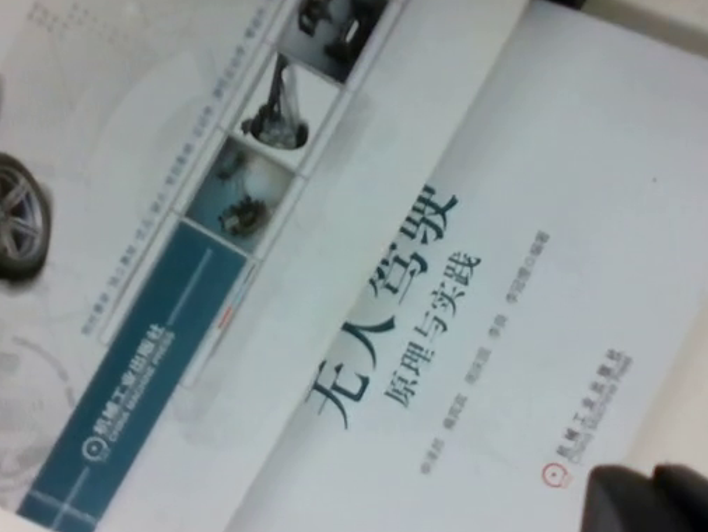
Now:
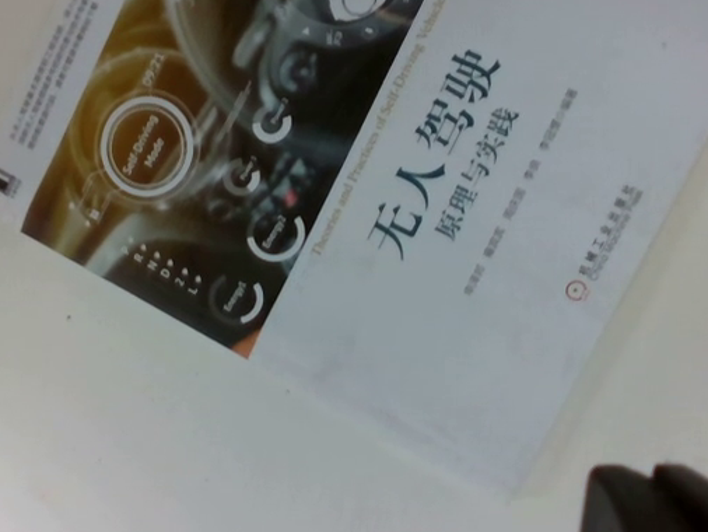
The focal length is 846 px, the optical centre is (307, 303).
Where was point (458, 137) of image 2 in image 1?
[409, 285]
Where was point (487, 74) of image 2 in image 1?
[442, 212]
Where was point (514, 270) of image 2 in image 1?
[479, 448]
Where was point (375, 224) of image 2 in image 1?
[314, 385]
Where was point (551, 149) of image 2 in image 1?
[520, 302]
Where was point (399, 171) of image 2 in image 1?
[344, 324]
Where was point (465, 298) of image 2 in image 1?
[421, 479]
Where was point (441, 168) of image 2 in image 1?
[390, 321]
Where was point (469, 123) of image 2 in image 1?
[422, 269]
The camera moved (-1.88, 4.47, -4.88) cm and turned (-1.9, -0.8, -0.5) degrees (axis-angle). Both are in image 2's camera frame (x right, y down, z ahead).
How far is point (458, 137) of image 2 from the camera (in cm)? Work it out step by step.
Match in image 1: (409, 285)
Lens distortion: small
Corrected for the turn = (409, 285) rotated by (1.9, 0.8, 0.5) degrees = (421, 258)
Parallax in y = 258 - 137 = 121 px
Pixels from centre = 258 - 303 = -45 px
Depth = (focal length · move down - pixels from centre · move ahead) / parallax = (846 · 4.47 - (-45) · (-4.88)) / 121 = (3781.62 - 219.6) / 121 = 3562.02 / 121 = 29.4 cm
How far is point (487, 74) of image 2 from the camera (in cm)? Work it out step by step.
Match in image 1: (442, 212)
Lens distortion: small
Corrected for the turn = (442, 212) rotated by (1.9, 0.8, 0.5) degrees = (456, 185)
Parallax in y = 185 - 74 = 111 px
Pixels from centre = 185 - 303 = -118 px
Depth = (focal length · move down - pixels from centre · move ahead) / parallax = (846 · 4.47 - (-118) · (-4.88)) / 111 = (3781.62 - 575.84) / 111 = 3205.78 / 111 = 28.9 cm
